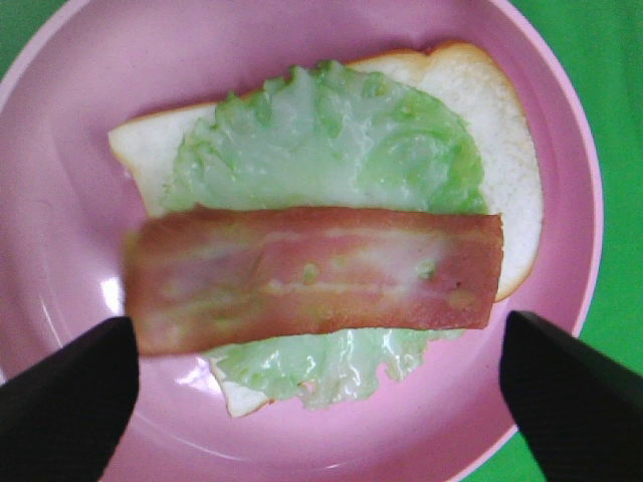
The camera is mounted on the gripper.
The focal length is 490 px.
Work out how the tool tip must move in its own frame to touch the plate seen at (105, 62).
left by 0.066m, up by 0.063m, forward by 0.063m
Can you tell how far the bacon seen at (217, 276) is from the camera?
around 0.156m
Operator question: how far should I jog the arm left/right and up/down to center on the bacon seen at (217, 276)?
left by 0.031m, up by 0.000m
